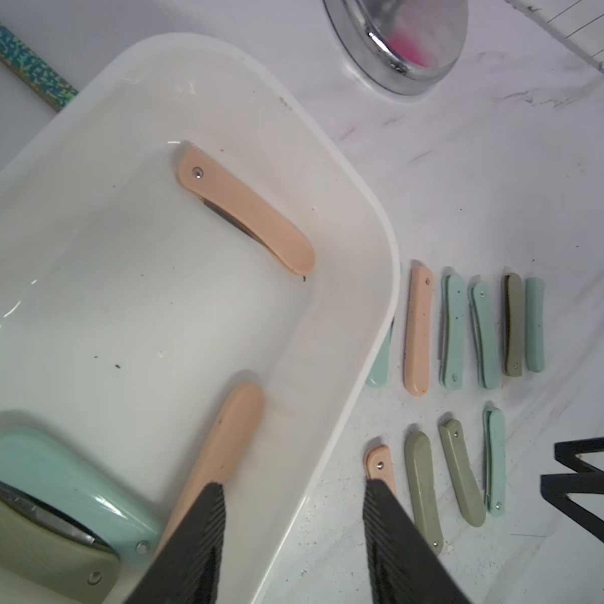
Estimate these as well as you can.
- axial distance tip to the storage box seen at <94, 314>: 3.4in
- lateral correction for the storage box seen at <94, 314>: left
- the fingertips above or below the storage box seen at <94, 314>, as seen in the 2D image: below
